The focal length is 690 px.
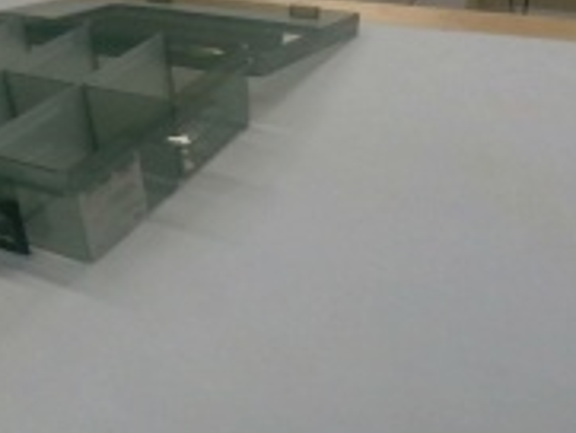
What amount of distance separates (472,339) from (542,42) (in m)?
0.256

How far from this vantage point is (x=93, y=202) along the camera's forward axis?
244 mm

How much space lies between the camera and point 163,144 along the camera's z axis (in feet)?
0.903

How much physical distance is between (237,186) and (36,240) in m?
0.086

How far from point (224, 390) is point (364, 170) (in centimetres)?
13.4

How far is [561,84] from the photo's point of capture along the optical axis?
0.362 m

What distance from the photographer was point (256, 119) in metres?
0.350

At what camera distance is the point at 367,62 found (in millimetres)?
402

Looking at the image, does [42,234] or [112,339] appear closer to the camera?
[112,339]

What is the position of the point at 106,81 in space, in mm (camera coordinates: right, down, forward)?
(-82, -61, 309)

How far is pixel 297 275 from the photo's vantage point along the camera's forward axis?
243mm

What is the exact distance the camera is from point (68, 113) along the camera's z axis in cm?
29.0

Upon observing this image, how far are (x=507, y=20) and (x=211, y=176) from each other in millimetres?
298

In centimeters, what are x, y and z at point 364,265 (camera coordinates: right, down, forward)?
(2.6, 1.7, 24.6)

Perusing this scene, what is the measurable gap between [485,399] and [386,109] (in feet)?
0.617

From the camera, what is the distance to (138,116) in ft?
0.937

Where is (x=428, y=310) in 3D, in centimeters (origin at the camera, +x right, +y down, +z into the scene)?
(4.5, 3.0, 22.5)

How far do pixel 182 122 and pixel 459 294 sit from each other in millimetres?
127

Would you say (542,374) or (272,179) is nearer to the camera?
(542,374)

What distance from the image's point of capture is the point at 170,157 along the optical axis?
284 millimetres

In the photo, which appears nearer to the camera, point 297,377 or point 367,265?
point 297,377

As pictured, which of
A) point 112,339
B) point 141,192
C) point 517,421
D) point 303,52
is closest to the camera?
point 517,421

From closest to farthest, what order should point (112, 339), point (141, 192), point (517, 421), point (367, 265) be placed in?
point (517, 421), point (112, 339), point (367, 265), point (141, 192)
